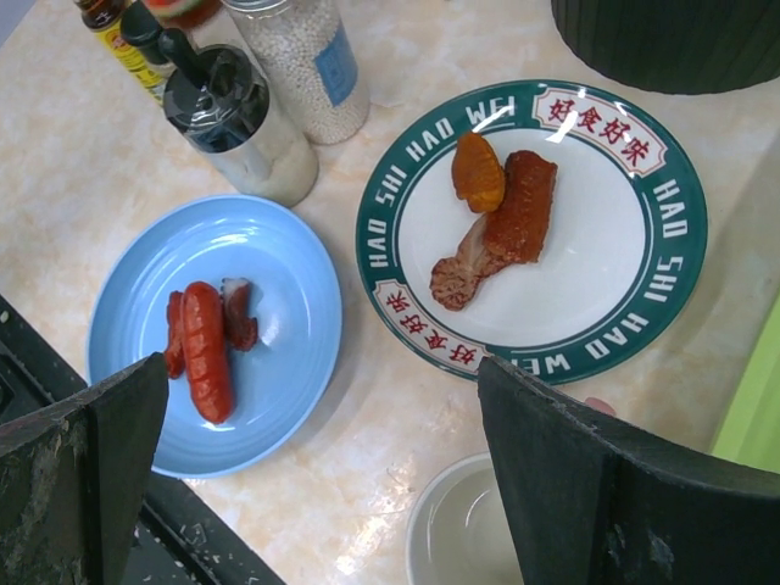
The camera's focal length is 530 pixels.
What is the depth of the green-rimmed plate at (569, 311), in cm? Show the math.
Actual size ≈ 19.9 cm
Opposite edges: (358, 221), (706, 240)
Size in the image = √((706 - 358)² + (240 - 221)²) = 349 px
Depth = focal length · actual size / size in the image = 530 · 19.9 / 349 = 30.2 cm
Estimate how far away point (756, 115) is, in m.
0.313
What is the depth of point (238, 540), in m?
0.347
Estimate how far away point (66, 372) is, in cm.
43.0
